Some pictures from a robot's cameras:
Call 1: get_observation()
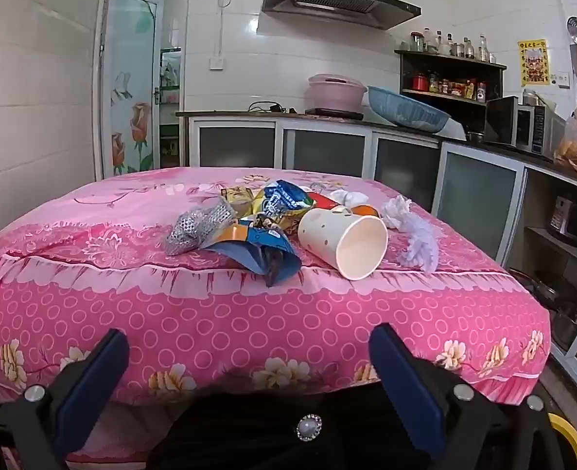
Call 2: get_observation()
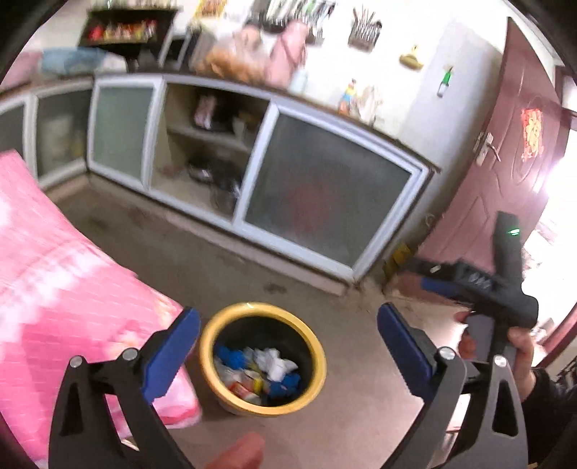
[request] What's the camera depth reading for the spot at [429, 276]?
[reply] 19.0 cm
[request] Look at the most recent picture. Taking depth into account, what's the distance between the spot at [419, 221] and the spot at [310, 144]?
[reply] 98.8 cm
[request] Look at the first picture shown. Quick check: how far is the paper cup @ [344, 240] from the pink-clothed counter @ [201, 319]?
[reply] 15.1 cm
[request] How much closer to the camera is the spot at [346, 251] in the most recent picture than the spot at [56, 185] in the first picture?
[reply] 44.1 cm
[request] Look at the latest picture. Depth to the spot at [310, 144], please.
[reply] 72.1 cm
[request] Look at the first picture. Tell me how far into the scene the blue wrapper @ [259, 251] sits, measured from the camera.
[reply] 26.8 cm
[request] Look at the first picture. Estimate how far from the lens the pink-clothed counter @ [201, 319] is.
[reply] 23.3 cm
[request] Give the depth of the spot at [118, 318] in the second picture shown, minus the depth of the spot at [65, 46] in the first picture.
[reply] -102.4 cm
